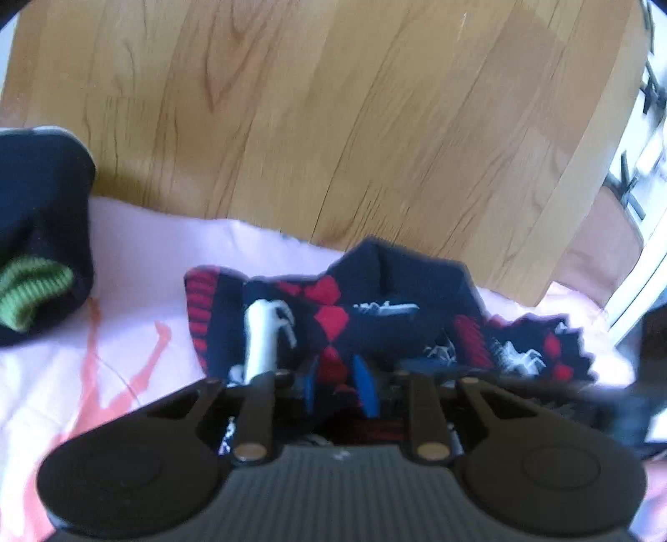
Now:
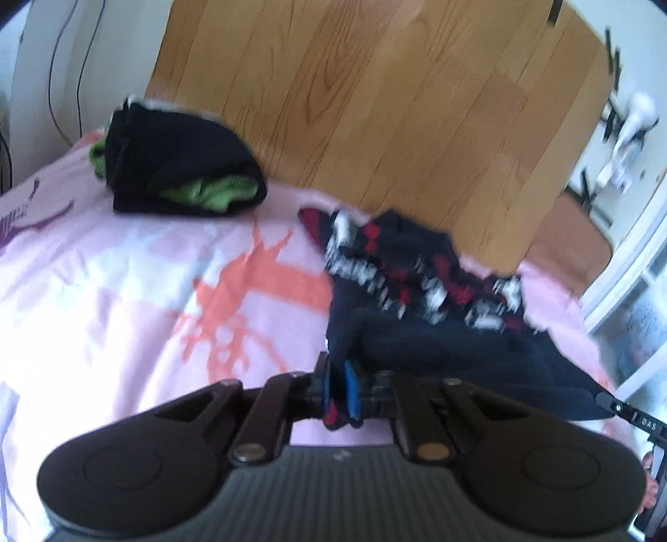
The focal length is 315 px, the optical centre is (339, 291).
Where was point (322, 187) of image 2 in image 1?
[247, 212]
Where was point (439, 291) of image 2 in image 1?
hidden
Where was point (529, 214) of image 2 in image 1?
[564, 217]
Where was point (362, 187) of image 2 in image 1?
[316, 202]
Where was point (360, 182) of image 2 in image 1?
[311, 193]
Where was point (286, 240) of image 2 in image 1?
[150, 366]
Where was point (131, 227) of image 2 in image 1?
out of view
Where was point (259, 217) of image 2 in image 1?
[106, 314]
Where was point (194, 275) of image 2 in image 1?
out of view
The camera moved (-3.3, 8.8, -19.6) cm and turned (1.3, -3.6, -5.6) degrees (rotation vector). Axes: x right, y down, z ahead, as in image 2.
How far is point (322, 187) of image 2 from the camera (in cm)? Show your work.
In image 1: (247, 212)
Lens distortion: small
Without the rotation = (247, 212) rotated by (-1.3, 3.6, 5.6) degrees = (276, 213)
Parallax in x = 276 − 322 = -46 px
Pixels from centre = 276 − 339 = -63 px
Depth = (focal length × move right − pixels from centre × move ahead) ÷ parallax = (315 × (-3.3) − (-63) × (-19.6)) ÷ (-46) = (-1039.5 − 1234.8) ÷ (-46) = -2274.3 ÷ (-46) = 49.4 cm
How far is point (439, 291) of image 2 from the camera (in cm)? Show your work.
In image 1: hidden, so can't triangulate
Depth by eye ≈ 34.0 cm
